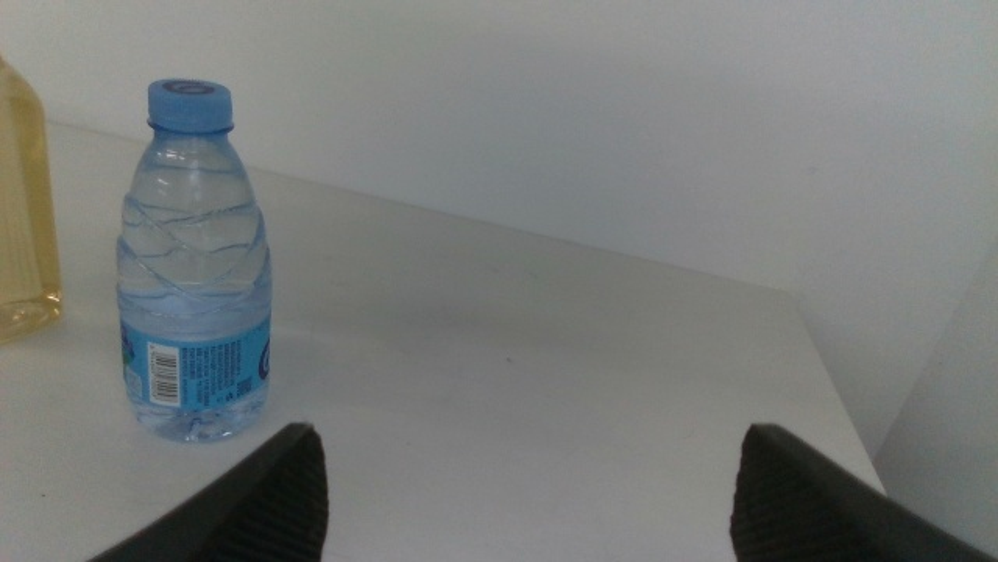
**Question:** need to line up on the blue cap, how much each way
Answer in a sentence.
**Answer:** The alignment correction needed for the blue cap in the gripper's frame is 5 inches left and 2 inches up.

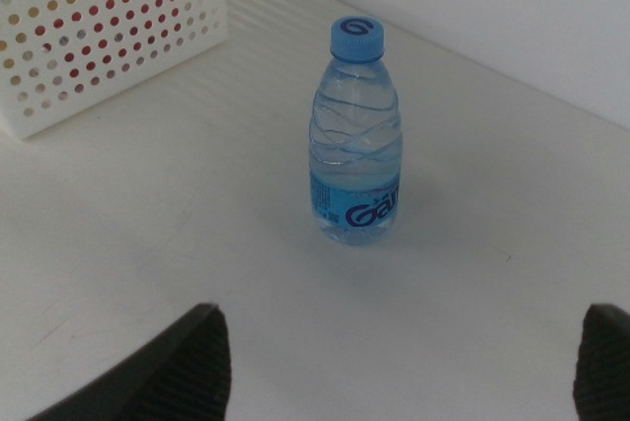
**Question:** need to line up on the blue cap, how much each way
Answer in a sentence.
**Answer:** The alignment correction needed for the blue cap in the gripper's frame is 1 inch left and 1 inch up.

